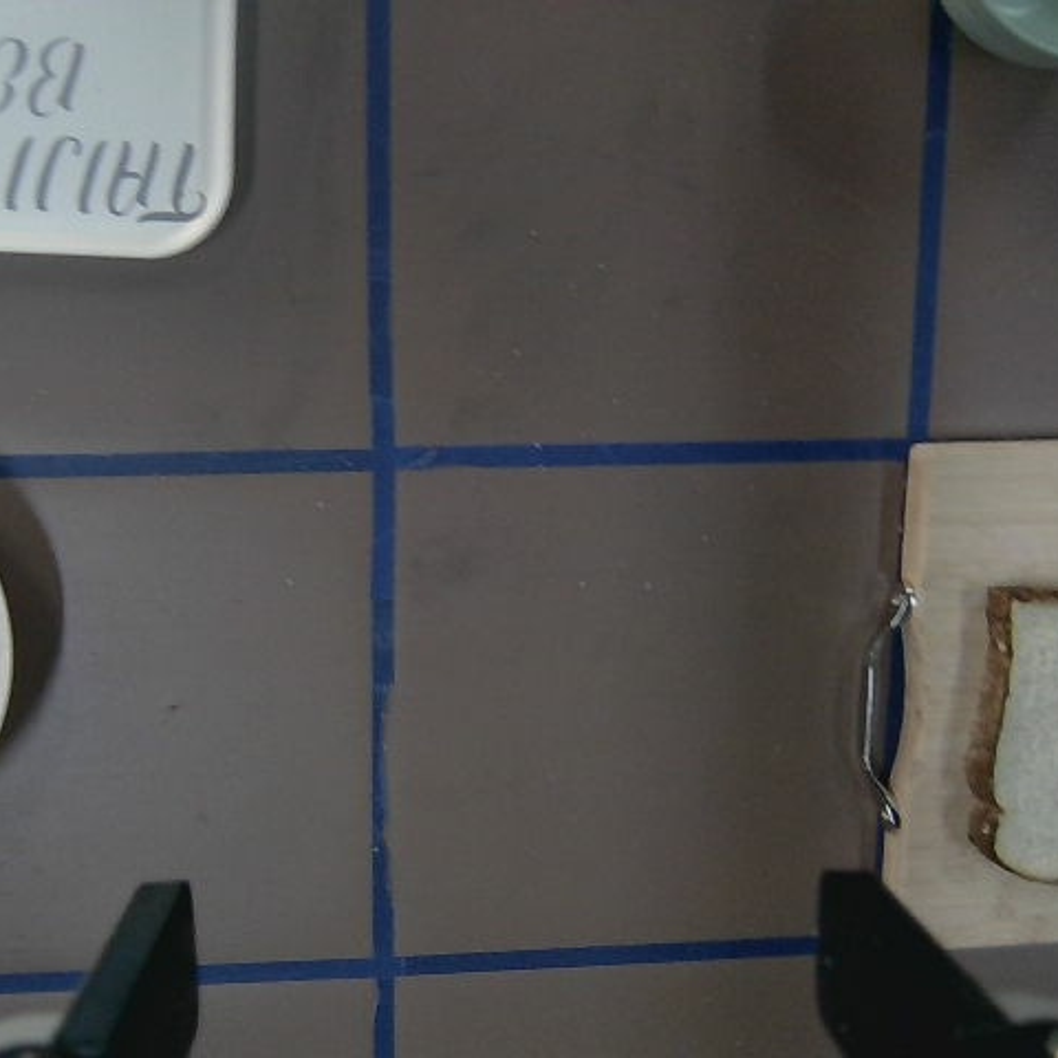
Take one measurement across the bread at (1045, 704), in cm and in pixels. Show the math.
Real size ≈ 13.7 cm
Endpoints: (1045, 589), (1045, 880)
Apparent size = 880 - 589 = 291 px
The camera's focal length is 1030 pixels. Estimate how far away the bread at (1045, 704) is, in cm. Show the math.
Distance = focal length · real size / apparent size = 1030 · 13.7 / 291 = 48.5 cm
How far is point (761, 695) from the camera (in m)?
0.468
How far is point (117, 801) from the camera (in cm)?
45.9
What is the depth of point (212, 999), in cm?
47.5
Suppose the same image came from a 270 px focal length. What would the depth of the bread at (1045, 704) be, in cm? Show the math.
Distance = focal length · real size / apparent size = 270 · 13.7 / 291 = 12.7 cm
